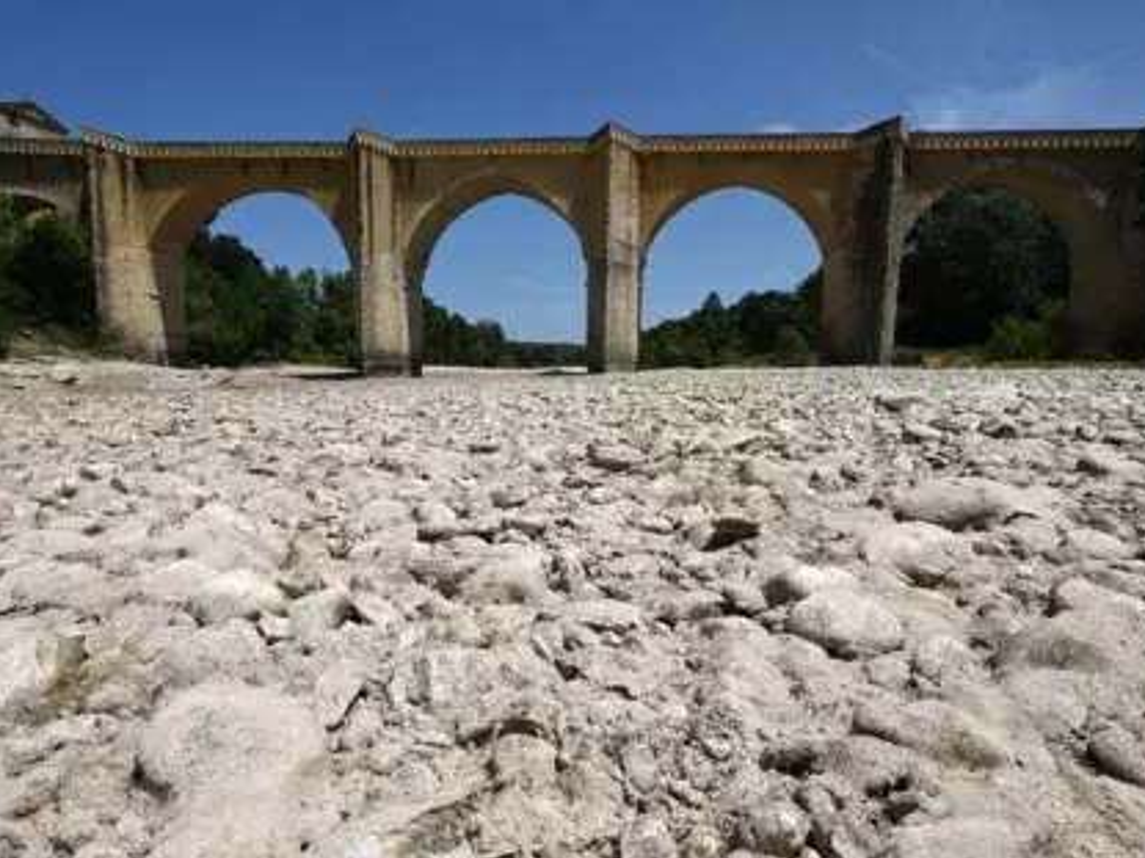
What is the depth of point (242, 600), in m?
1.85
